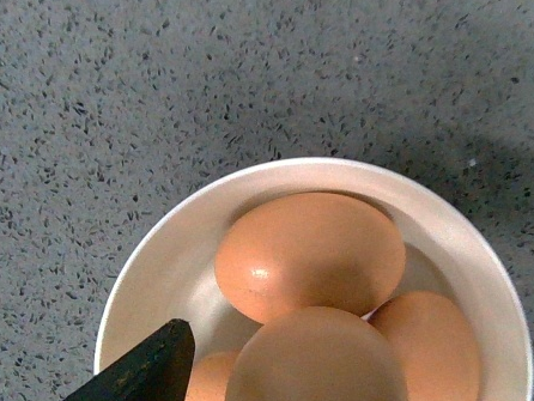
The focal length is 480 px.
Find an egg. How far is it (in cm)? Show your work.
Pixel: (308, 249)
Opposite edges: (214, 263), (405, 248)
Apparent size = √((405 − 214)² + (263 − 248)²) = 192 px
Real size ≈ 5.8 cm
Depth = focal length × real size / apparent size = 480 × 5.8 / 192 = 14.5 cm
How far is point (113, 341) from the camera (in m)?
0.130
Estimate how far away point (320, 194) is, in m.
0.141
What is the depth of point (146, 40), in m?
0.175
